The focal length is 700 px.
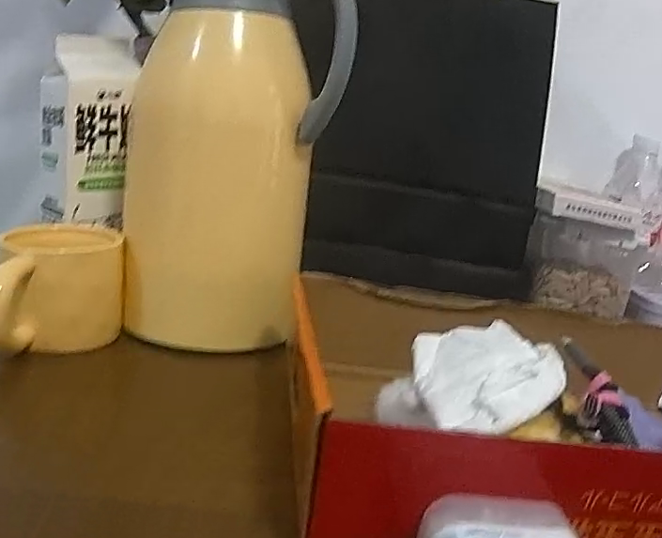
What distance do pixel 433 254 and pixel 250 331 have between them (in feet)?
0.723

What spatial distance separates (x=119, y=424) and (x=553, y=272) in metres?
0.442

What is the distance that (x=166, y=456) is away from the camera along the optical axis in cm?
35.2

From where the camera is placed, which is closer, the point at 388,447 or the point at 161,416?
the point at 388,447

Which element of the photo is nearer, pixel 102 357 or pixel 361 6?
pixel 102 357

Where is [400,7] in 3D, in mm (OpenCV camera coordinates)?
(69, -242, 616)

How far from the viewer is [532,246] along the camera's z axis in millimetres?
669

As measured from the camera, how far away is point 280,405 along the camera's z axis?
1.417ft

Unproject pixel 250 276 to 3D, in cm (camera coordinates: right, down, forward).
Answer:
(-5.7, 0.5, 50.0)

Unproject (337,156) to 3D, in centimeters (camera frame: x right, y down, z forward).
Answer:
(0.7, -10.3, 63.7)

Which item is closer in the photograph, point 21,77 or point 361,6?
point 361,6

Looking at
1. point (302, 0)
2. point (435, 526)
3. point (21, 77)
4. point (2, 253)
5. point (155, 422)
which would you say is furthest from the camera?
point (21, 77)

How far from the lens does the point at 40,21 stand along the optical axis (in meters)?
0.682

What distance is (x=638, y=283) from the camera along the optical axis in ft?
2.425

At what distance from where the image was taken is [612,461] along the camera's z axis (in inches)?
10.68

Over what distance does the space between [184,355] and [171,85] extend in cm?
19.4

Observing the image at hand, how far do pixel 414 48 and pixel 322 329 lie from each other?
294 mm

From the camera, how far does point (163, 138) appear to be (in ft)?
1.566

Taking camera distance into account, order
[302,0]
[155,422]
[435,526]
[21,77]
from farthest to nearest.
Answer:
[21,77] → [302,0] → [155,422] → [435,526]

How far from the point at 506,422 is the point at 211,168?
271 mm

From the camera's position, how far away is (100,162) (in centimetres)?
55.1

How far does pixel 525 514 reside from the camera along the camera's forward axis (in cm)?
26.0

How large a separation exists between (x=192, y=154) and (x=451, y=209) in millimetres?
267
